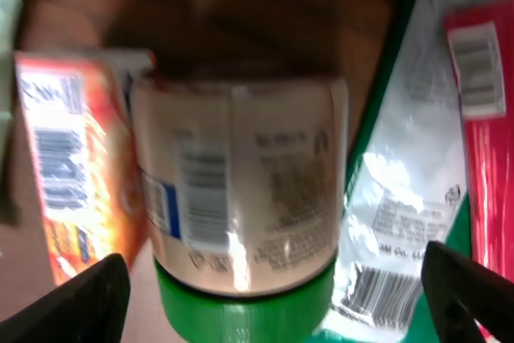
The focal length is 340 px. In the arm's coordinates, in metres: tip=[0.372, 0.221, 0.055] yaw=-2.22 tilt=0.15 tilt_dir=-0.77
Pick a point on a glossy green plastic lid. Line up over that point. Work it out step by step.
Glossy green plastic lid: at (280, 317)
Going straight down, the gripper lands at: (265, 277)
Gap right in the image ~ 0.004 m
Gap up in the image ~ -0.014 m
Image right, in the arm's axes = (cos(yaw), sin(yaw)) = (cos(-2.22), sin(-2.22)) = (-0.605, -0.797)
Image up, in the arm's axes = (-sin(yaw), cos(yaw)) = (0.797, -0.605)
Move = gap right * image right + gap up * image up = 0.004 * (-0.605, -0.797) + (-0.014) * (0.797, -0.605) = (-0.014, 0.005) m
Target = tip + move = (0.372, 0.221) + (-0.014, 0.005) = (0.358, 0.226) m
Length of the move = sqrt((-0.014)**2 + 0.005**2) = 0.015 m
Lined up before the move (within 0.02 m)? 0.015 < 0.02, so yes
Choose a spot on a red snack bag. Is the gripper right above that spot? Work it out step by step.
Red snack bag: at (492, 41)
Going straight down, the gripper lands at: (265, 277)
Gap right in the image ~ 0.082 m
Gap up in the image ~ 0.065 m
Image right, in the arm's axes = (cos(yaw), sin(yaw)) = (cos(-2.22), sin(-2.22)) = (-0.605, -0.797)
Image up, in the arm's axes = (-sin(yaw), cos(yaw)) = (0.797, -0.605)
Move = gap right * image right + gap up * image up = 0.082 * (-0.605, -0.797) + 0.065 * (0.797, -0.605) = (0.002, -0.105) m
Target = tip + move = (0.372, 0.221) + (0.002, -0.105) = (0.374, 0.116) m
Length of the move = sqrt(0.002**2 + (-0.105)**2) = 0.105 m
Lined up (within 0.02 m)? 0.105 >= 0.02, so no
